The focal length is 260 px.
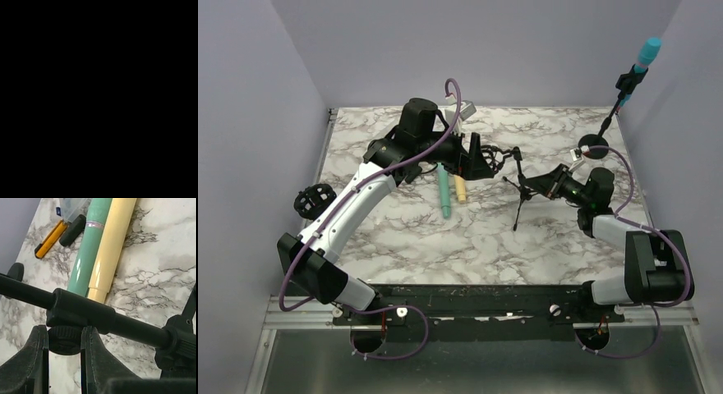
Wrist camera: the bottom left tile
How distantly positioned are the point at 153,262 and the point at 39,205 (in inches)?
22.13

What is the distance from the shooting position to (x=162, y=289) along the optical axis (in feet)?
1.00

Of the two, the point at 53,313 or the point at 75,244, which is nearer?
the point at 53,313

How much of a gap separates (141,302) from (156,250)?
0.229 feet

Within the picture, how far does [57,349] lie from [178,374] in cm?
10.8

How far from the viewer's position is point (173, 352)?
6.96 inches

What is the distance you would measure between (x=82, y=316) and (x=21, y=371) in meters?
0.07

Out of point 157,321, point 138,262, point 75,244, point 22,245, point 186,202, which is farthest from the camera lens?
point 22,245

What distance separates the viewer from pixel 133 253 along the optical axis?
36.5cm

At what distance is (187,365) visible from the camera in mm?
179

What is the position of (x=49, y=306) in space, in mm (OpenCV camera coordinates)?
(-27, 6, 142)

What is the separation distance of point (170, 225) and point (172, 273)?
6.7 centimetres

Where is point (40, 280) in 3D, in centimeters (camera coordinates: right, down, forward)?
(-13.5, -3.7, 59.0)

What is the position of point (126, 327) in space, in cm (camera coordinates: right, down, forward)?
(1.8, 2.0, 16.0)

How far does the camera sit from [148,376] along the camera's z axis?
11.12 inches

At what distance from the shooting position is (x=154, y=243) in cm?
33.9

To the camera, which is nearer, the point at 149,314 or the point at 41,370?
the point at 41,370

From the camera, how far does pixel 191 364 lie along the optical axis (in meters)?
0.18

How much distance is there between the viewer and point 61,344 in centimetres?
10.9

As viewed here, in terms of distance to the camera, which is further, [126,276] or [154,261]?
[126,276]

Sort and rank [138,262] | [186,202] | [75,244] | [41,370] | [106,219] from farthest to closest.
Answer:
[75,244] → [106,219] → [138,262] → [186,202] → [41,370]

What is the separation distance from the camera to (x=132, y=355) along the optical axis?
30.8 centimetres

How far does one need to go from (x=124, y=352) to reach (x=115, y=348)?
0.057ft
